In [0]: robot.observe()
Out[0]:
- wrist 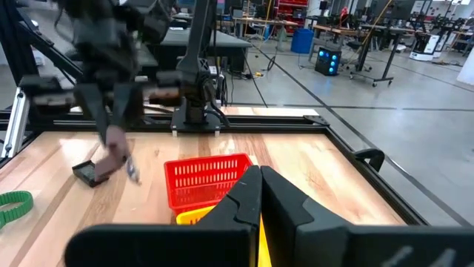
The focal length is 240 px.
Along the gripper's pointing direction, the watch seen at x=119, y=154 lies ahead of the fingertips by 0.153 m.
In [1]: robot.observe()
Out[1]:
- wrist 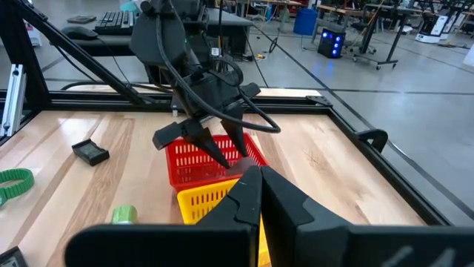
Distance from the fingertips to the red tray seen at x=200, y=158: 0.343 m.
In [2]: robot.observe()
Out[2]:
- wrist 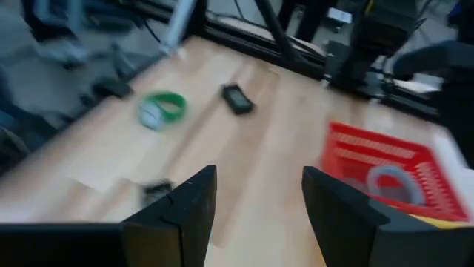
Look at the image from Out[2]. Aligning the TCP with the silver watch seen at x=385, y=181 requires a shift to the right.
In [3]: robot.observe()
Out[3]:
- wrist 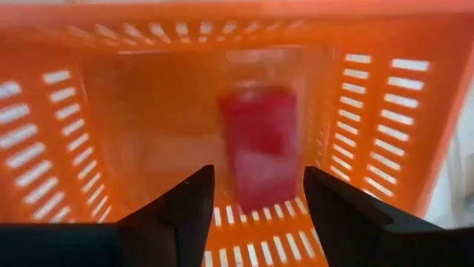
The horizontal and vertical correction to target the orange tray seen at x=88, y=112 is 0.080 m to the left and 0.027 m up.
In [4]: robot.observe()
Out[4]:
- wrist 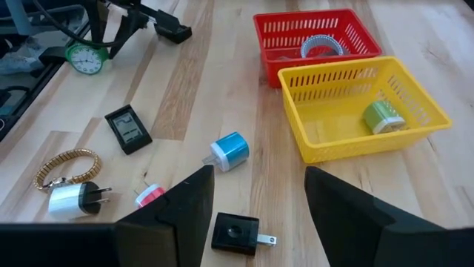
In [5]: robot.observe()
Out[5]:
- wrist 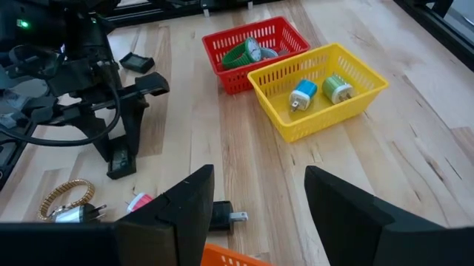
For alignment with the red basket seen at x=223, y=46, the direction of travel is left.
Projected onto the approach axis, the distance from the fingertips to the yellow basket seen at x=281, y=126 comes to 0.181 m.
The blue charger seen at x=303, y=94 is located 0.258 m from the end effector's fingertips.
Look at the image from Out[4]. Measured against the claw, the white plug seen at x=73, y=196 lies left.
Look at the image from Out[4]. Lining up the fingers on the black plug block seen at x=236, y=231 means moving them 0.011 m to the left and 0.094 m down.
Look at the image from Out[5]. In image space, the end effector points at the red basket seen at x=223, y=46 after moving up.
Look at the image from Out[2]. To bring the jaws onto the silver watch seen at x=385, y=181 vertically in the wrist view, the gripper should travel 0.117 m down.
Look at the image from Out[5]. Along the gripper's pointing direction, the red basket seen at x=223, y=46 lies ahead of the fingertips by 0.367 m.
